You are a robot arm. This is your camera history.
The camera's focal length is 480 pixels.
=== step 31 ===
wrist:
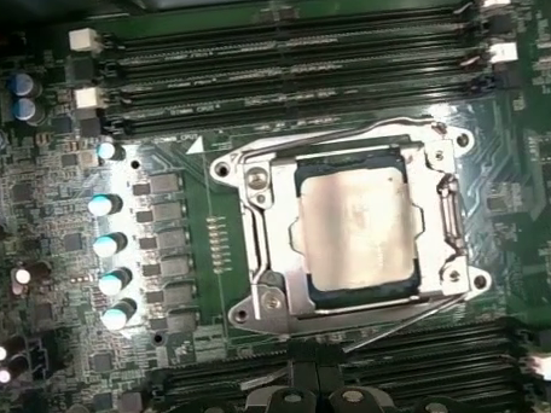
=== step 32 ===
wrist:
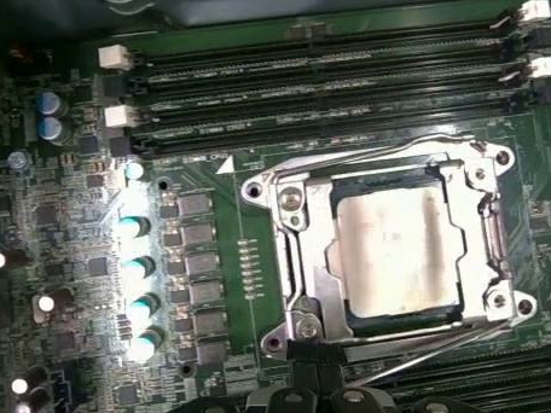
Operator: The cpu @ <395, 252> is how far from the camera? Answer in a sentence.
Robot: The cpu @ <395, 252> sits about 0.170 m away.
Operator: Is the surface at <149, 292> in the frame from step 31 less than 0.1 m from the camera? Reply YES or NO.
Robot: NO
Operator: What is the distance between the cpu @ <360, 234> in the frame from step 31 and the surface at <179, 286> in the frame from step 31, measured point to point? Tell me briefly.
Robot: Around 0.070 m.
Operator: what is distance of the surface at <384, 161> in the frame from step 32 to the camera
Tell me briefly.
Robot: Estimated at 0.175 m.
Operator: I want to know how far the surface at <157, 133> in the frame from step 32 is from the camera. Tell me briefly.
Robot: Roughly 0.173 m from the viewpoint.
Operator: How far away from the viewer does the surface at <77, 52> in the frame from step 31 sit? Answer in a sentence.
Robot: Its depth is about 0.179 m.
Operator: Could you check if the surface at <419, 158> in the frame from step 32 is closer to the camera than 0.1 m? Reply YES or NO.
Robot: NO
